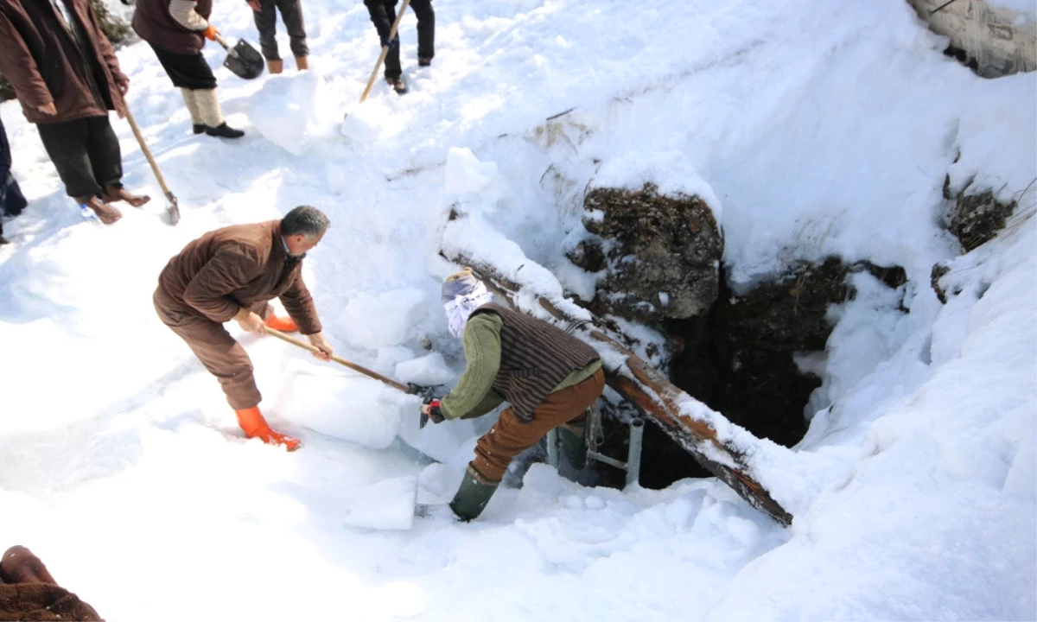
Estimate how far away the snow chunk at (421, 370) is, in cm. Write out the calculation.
Edge pixels: (394, 374), (453, 371)
Actual span ≈ 39.1 cm
Span in pixels = √((453 - 394)² + (374 - 371)²) = 59 px
Focal length ≈ 610 px
Distance from the camera = focal length · actual span / span in pixels = 610 · 39.1 / 59 = 404.3 cm
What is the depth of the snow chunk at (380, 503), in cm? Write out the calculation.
Edge pixels: (349, 505), (416, 505)
Actual span ≈ 33.8 cm
Span in pixels = 416 - 349 = 67 px
Distance from the camera = focal length · actual span / span in pixels = 610 · 33.8 / 67 = 307.7 cm
